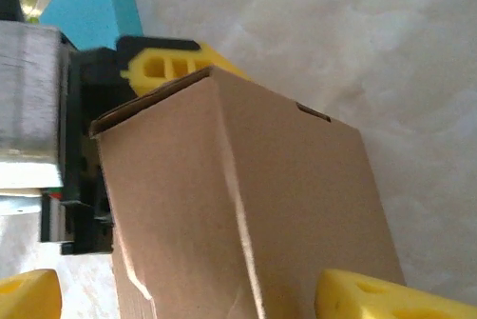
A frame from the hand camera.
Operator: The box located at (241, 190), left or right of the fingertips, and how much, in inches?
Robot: Should be 0.5 inches right.
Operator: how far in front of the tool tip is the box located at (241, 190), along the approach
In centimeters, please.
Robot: I'd say 1.4 centimeters.
